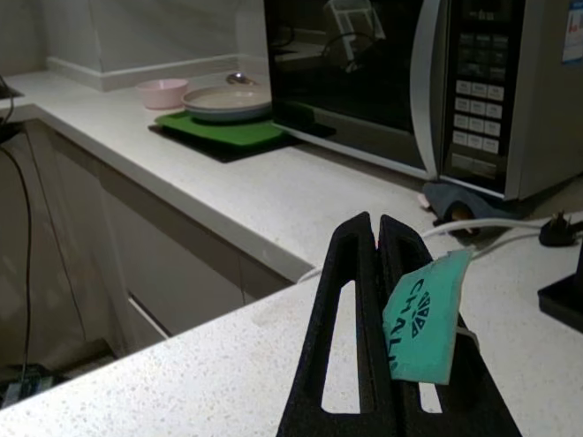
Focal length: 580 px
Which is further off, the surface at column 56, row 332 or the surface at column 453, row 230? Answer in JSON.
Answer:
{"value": "surface at column 56, row 332"}
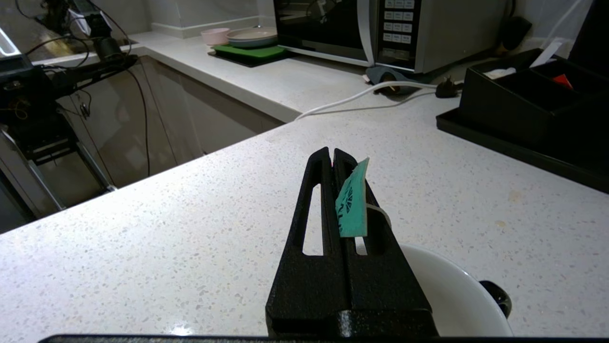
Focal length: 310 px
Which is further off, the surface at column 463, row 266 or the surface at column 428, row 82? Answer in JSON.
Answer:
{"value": "surface at column 428, row 82"}
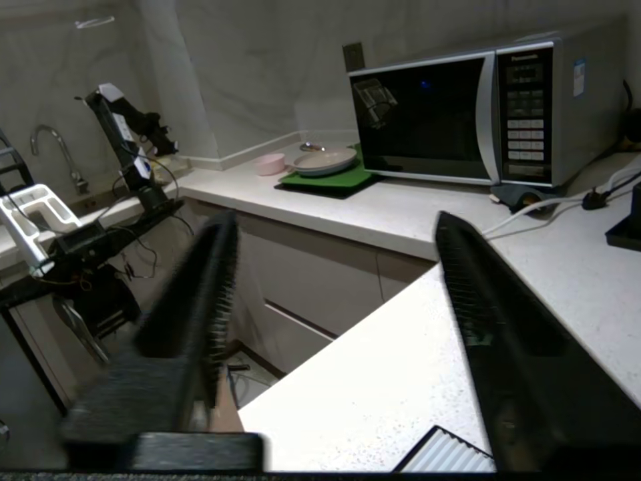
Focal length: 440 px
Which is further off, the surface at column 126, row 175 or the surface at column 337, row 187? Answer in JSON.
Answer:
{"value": "surface at column 126, row 175"}
